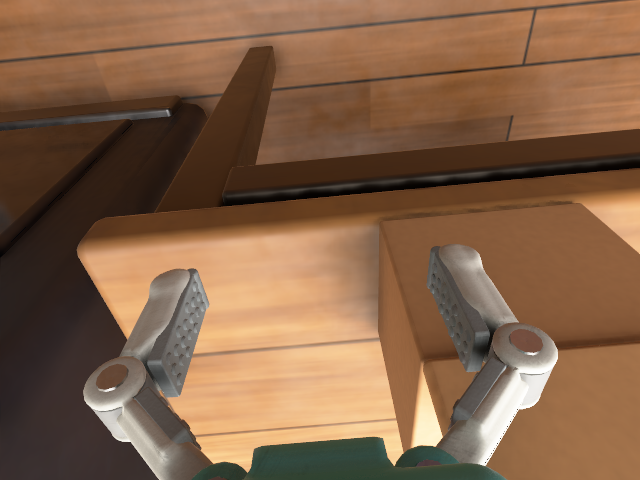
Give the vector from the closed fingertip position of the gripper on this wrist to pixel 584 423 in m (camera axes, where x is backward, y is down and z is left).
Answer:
(-0.001, 0.047, -0.085)

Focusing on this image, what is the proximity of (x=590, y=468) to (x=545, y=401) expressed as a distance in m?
0.02

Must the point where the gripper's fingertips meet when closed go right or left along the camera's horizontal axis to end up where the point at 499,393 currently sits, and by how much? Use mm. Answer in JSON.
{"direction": "right", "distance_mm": 37}

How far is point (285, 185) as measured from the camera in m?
0.29

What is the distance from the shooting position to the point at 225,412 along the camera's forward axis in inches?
13.53

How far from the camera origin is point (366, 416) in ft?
1.17

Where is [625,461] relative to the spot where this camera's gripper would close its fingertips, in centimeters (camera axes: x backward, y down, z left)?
(0.9, 5.4, -9.0)

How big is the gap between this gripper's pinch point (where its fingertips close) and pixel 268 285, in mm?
140

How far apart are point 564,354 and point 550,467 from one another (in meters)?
0.04

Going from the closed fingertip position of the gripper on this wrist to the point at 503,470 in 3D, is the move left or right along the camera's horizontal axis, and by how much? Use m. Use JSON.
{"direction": "right", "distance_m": 0.055}

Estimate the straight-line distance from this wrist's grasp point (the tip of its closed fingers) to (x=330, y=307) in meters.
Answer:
0.15

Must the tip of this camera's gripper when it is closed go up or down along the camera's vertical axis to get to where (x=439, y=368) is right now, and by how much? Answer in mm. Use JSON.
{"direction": "down", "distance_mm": 37}

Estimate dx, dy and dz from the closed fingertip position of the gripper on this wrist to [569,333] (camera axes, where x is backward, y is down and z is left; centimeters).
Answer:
(-3.2, 2.6, -10.1)

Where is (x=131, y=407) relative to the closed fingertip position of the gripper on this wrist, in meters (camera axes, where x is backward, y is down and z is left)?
(0.040, 0.024, 0.038)

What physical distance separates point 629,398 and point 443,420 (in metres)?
0.06

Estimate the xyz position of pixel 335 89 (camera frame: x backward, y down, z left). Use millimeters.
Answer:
(-933, -369, -38)

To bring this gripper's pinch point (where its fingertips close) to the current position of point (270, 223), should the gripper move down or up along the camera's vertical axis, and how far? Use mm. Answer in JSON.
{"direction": "up", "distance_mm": 21}

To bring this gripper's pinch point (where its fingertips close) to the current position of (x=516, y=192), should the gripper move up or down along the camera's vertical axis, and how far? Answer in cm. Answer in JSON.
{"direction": "up", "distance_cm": 4.1}

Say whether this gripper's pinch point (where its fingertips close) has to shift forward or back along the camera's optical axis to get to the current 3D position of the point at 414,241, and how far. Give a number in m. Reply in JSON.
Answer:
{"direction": "forward", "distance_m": 0.088}

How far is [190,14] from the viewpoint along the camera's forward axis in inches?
32.60
